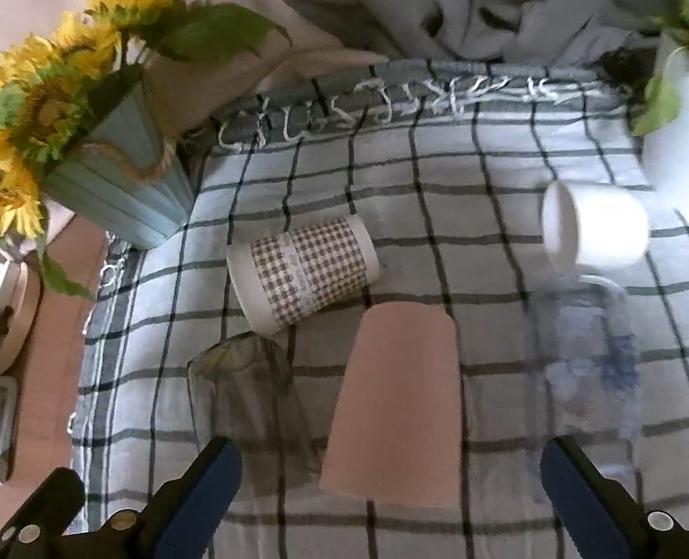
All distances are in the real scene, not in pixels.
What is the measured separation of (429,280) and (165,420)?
23.6 cm

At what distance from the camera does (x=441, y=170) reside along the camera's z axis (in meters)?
0.331

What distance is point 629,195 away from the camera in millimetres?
207

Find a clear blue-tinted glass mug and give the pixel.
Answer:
(584, 364)

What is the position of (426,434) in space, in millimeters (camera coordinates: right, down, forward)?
(38, 73, 170)

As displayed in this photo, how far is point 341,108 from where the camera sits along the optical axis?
1.272ft

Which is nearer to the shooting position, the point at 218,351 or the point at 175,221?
the point at 218,351

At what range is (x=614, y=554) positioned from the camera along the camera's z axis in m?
0.049

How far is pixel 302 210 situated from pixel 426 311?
0.578 feet

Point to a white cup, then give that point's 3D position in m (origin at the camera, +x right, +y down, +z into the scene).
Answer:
(596, 223), at (0.154, -0.040, 0.201)

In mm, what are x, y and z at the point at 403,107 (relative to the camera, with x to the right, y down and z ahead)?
(58, -185, 381)

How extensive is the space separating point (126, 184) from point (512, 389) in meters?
0.355

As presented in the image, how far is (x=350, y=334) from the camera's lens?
0.271 metres

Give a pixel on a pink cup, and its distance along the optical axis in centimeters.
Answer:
(393,401), 18.0 centimeters

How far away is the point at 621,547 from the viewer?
4.8cm

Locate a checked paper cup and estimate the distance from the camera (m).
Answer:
(302, 270), 0.245 m

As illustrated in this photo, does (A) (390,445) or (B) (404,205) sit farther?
(B) (404,205)

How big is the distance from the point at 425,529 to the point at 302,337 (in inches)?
6.22

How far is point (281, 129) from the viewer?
1.357ft

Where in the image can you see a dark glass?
[252,401]

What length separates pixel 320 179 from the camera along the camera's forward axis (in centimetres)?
36.4

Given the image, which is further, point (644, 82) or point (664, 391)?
point (644, 82)
